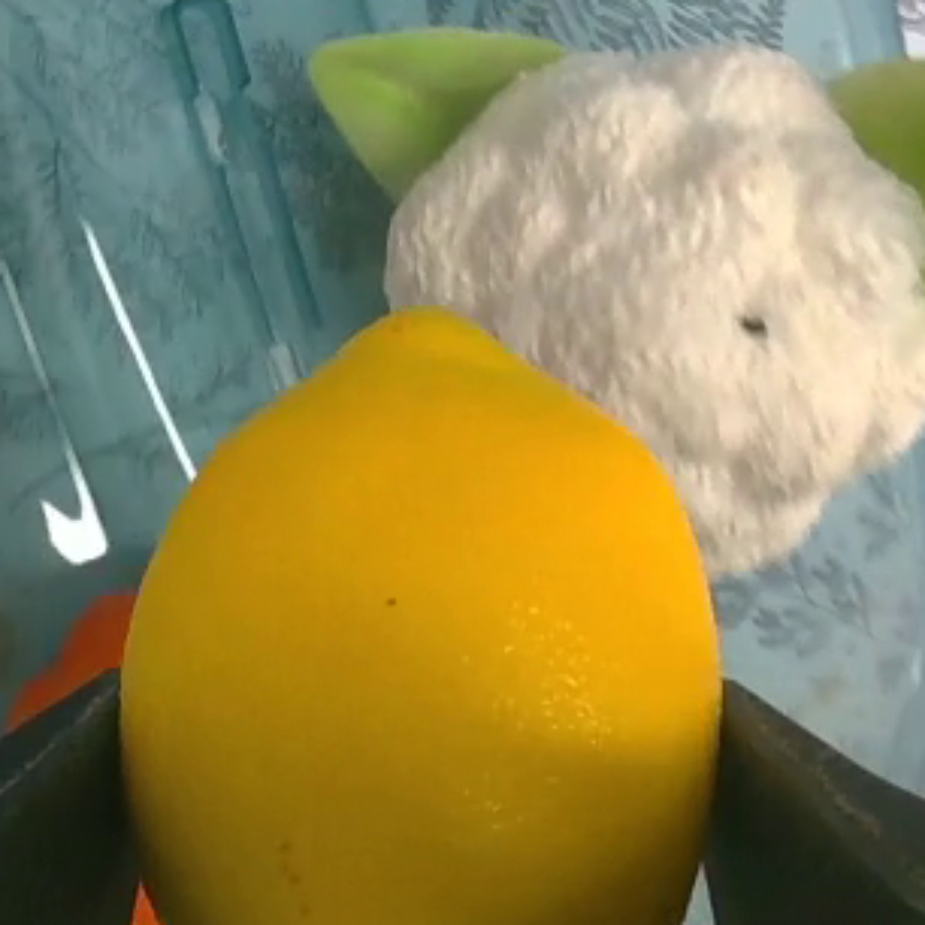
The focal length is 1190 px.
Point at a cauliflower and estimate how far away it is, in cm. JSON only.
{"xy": [669, 228], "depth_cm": 21.2}
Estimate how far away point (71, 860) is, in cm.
11.3
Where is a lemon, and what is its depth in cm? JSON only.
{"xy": [418, 684], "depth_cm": 11.2}
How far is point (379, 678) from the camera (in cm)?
11.2
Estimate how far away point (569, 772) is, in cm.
11.3
